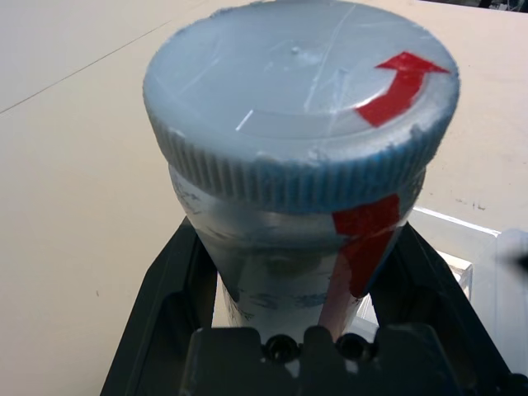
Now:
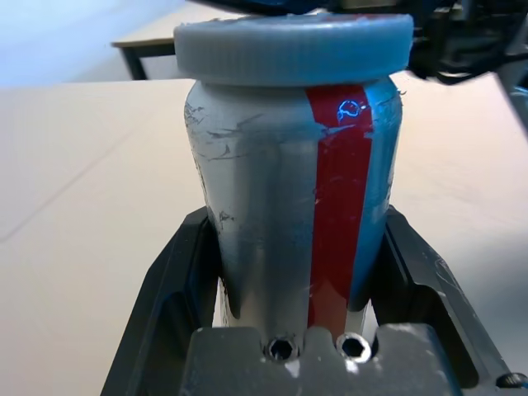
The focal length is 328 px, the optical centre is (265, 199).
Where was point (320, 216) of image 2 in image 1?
moved
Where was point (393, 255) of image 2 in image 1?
on the gripper
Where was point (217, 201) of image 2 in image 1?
moved
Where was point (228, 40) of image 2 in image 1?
moved
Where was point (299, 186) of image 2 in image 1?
moved
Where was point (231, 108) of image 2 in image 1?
moved
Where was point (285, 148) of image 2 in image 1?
moved
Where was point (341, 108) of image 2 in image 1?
moved
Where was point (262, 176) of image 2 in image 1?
moved
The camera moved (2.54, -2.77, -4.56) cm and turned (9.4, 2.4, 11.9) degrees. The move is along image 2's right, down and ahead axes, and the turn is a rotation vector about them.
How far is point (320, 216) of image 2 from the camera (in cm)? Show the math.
Match in image 1: it moved, so can't triangulate
Estimated depth ≈ 8.2 cm
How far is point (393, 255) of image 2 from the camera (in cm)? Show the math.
Match in image 1: it moves with the camera, so can't triangulate
Estimated depth ≈ 9.1 cm
